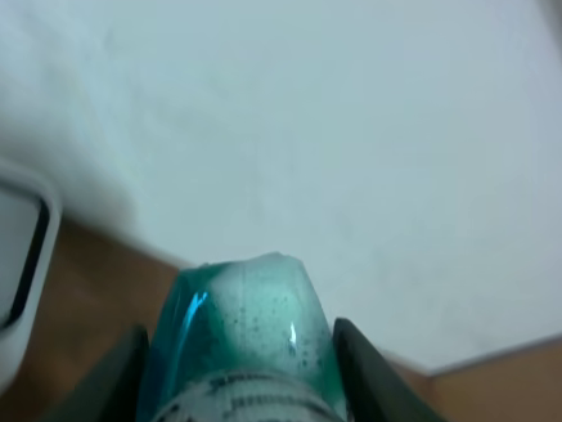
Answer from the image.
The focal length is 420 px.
What's the distance from my viewpoint to the point at <198, 304>?
A. 4.1 cm B. 17.4 cm C. 8.5 cm
C
From where this photo was taken, how far away is the point at <295, 126>?
A. 7.5 cm B. 29.1 cm C. 14.8 cm D. 3.8 cm
B
Who's closer to the camera, the point at <268, 116> or the point at <207, 319>?
A. the point at <268, 116> B. the point at <207, 319>
B
Report the depth value at the point at <117, 95>.
A. 25.1 cm B. 41.4 cm C. 15.2 cm D. 68.4 cm
A
Looking at this photo, what's the depth of the point at <277, 224>?
A. 370.2 cm B. 172.3 cm C. 80.2 cm D. 37.3 cm
D
please estimate depth for the point at <493, 211>
A. 19.5 cm B. 40.3 cm
B
